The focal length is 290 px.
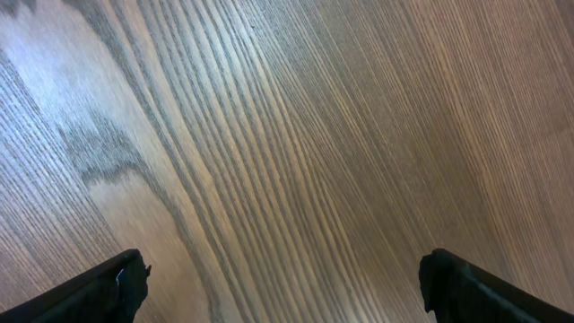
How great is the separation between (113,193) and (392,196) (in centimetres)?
20.6

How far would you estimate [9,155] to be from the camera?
0.620ft

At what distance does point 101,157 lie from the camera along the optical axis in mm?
197

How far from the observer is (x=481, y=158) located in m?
0.242

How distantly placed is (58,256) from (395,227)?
24.8cm

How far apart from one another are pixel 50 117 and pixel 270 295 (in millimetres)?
197

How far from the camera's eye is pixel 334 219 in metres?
0.226

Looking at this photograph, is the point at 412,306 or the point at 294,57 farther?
the point at 412,306

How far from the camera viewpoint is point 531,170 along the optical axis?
0.251 m

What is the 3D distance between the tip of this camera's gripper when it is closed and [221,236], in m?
0.129

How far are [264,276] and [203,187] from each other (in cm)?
8.2

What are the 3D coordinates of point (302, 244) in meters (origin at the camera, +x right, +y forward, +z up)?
(0.011, 0.223, -0.063)

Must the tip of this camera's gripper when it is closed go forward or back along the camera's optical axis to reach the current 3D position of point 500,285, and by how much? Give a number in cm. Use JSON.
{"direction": "back", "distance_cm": 2.8}

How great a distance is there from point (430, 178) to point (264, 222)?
0.139 meters

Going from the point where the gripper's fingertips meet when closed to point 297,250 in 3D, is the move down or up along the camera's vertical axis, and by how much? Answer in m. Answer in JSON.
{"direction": "down", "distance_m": 0.034}

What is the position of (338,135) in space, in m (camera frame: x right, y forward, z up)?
(0.038, 0.221, 0.021)

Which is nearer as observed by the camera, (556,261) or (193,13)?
(193,13)

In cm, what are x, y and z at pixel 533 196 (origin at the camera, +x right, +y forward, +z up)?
(21.5, 25.3, -3.0)

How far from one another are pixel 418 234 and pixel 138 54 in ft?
0.822

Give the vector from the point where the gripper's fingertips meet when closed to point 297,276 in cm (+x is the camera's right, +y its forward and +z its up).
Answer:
(0.8, 13.0, -5.5)

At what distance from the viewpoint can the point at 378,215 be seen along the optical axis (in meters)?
0.231

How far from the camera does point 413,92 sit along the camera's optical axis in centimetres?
22.8

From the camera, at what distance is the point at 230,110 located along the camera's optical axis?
0.682 feet

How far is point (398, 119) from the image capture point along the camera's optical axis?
228mm

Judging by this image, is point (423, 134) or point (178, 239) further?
point (423, 134)
